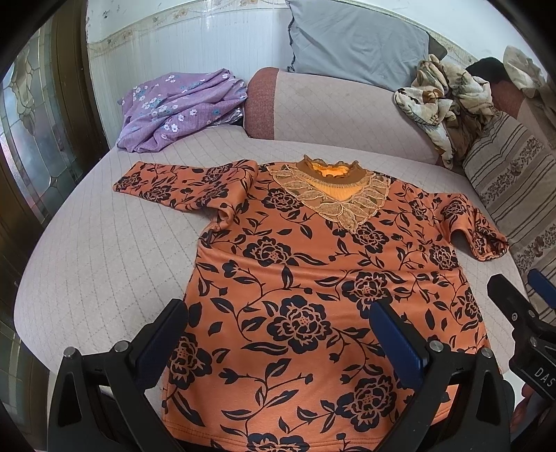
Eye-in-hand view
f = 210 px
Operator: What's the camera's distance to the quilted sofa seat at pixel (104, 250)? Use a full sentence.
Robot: The image puts the quilted sofa seat at pixel (104, 250) at a depth of 302 mm.
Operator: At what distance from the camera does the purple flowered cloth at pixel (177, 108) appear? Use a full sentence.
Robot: From the viewpoint of this photo, the purple flowered cloth at pixel (177, 108) is 537 mm away.
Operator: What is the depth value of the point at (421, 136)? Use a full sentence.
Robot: The point at (421, 136) has a depth from the camera of 588 mm.
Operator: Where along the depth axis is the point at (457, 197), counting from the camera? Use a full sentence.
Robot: The range from the camera to the point at (457, 197) is 394 mm.
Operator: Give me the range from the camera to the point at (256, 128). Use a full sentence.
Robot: Along the camera's viewing axis, the point at (256, 128) is 640 mm out.
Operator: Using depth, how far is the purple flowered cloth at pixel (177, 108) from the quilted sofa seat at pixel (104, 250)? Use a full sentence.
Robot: Between the purple flowered cloth at pixel (177, 108) and the quilted sofa seat at pixel (104, 250), the distance is 496 mm.
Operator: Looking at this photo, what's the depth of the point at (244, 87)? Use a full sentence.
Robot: The point at (244, 87) has a depth from the camera of 612 mm.
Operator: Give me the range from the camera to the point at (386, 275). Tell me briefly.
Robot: The depth of the point at (386, 275) is 288 mm.
